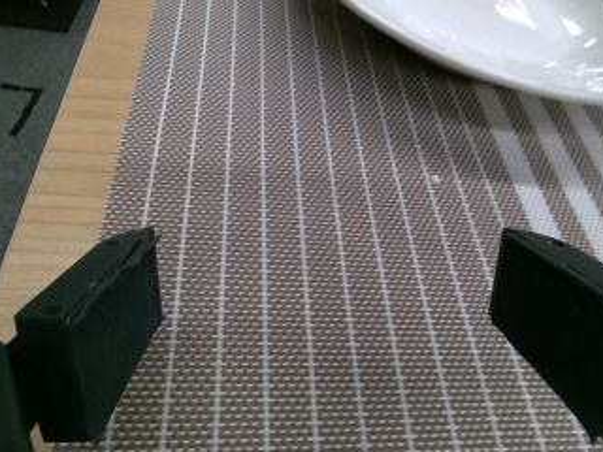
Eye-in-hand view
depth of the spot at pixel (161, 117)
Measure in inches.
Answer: About 6.0 inches from the camera.
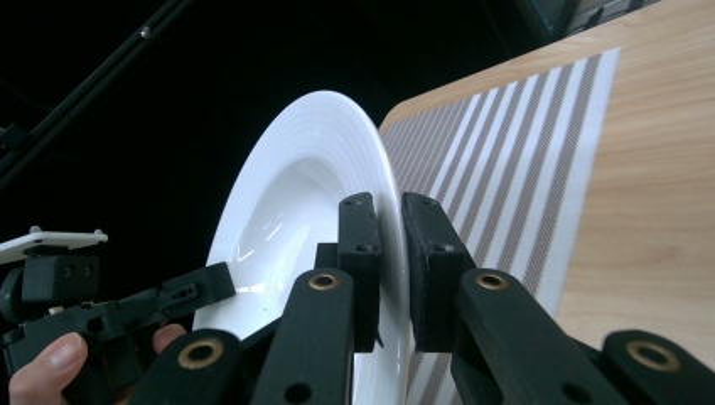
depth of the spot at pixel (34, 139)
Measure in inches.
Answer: About 30.4 inches from the camera.
